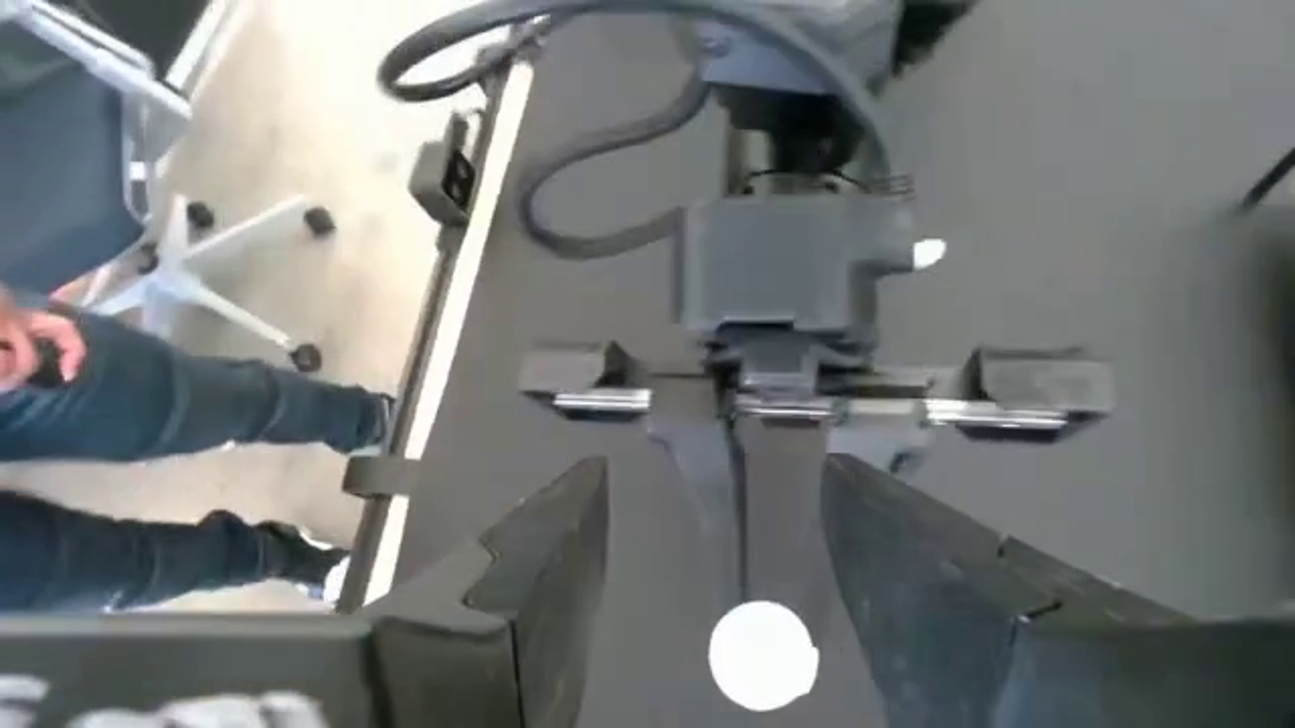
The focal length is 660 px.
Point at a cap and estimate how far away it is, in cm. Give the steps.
Position in the image: (763, 654)
Edges: (715, 679), (808, 633)
Apparent size = √((808 - 715)² + (679 - 633)²) = 104 px
Actual size ≈ 2.8 cm
Distance from the camera = focal length × actual size / apparent size = 660 × 2.8 / 104 = 17.8 cm
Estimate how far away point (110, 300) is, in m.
1.420
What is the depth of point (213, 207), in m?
1.691
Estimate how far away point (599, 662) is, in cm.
37.2
